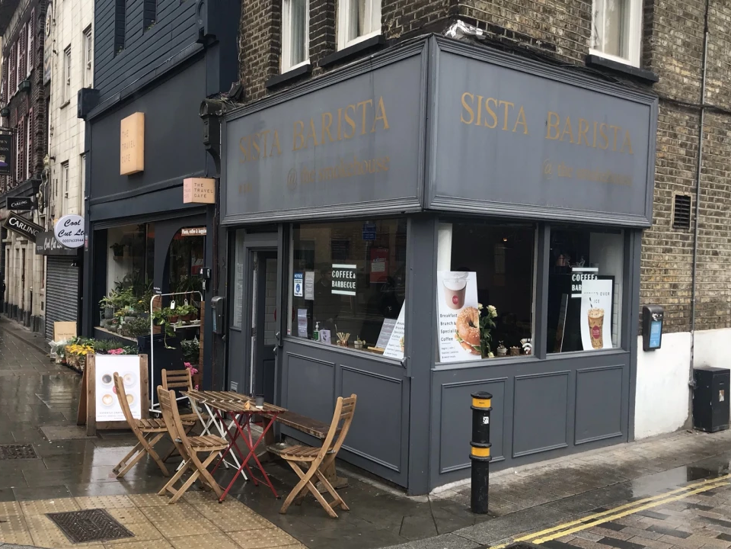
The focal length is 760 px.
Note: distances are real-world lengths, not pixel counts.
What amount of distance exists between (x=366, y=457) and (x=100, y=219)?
9.55m

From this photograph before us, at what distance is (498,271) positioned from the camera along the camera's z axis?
25.1 feet

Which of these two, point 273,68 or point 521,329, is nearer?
point 521,329

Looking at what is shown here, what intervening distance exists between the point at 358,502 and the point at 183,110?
6.78 meters

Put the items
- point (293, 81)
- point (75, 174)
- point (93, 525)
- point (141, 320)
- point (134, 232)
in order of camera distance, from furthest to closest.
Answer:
point (75, 174) → point (134, 232) → point (141, 320) → point (293, 81) → point (93, 525)

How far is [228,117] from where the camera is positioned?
31.8ft

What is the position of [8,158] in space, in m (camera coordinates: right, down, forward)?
(-11.30, -3.66, 23.44)

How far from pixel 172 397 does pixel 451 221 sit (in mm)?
2987

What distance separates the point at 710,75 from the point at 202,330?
7.40 metres

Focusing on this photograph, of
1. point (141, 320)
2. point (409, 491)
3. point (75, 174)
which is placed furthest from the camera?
point (75, 174)

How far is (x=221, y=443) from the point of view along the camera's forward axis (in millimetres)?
6595

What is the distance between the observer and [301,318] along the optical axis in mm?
8651

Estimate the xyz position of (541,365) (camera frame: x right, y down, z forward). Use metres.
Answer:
(1.79, 0.93, 7.90)

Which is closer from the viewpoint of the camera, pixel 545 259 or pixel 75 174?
pixel 545 259

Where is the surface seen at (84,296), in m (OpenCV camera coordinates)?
(-5.88, 0.47, 15.60)

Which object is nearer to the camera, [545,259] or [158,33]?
[545,259]

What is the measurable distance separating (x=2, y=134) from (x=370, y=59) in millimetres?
20335

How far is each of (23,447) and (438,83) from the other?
580 centimetres

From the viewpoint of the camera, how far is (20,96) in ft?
79.7

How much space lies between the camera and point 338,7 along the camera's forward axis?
849 centimetres

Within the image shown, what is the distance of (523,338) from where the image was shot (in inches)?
314

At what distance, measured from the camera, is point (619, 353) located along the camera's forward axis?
8.81 m

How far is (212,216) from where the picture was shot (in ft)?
33.4
